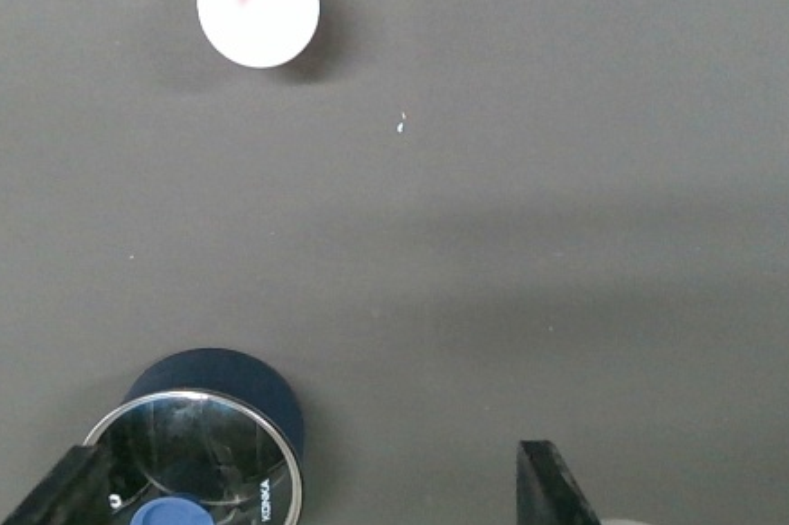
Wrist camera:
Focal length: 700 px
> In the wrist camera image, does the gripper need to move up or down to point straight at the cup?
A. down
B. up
B.
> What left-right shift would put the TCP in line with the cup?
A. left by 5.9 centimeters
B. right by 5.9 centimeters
A.
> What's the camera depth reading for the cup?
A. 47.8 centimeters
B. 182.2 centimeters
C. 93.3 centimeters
A.
